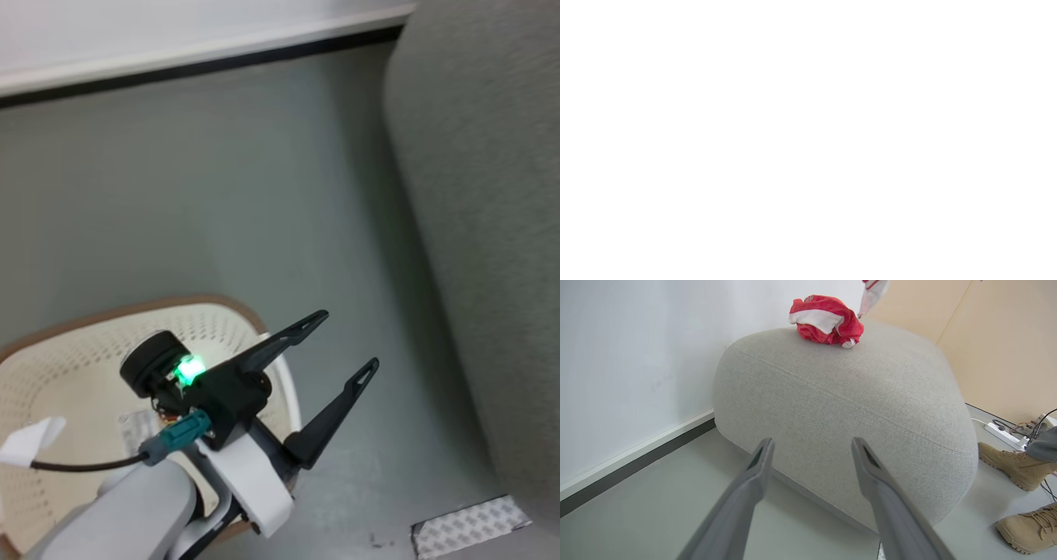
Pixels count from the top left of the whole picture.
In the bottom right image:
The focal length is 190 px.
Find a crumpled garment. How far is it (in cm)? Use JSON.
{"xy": [828, 318], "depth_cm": 35.1}
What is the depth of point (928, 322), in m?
1.28
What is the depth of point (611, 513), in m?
0.38
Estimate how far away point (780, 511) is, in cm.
47.8
